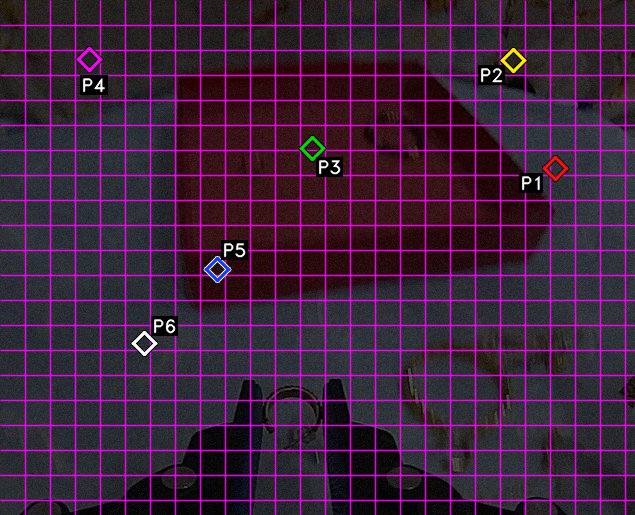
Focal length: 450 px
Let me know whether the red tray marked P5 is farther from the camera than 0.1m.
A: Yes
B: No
A
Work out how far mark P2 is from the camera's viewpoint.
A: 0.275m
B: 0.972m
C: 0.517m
C
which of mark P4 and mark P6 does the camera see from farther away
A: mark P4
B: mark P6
A
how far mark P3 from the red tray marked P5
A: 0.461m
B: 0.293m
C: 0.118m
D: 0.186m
D
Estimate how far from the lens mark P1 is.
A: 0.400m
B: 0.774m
A
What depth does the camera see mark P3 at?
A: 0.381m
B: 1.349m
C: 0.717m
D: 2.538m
A
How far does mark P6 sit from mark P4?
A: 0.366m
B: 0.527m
A
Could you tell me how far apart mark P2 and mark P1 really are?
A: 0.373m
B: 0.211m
B
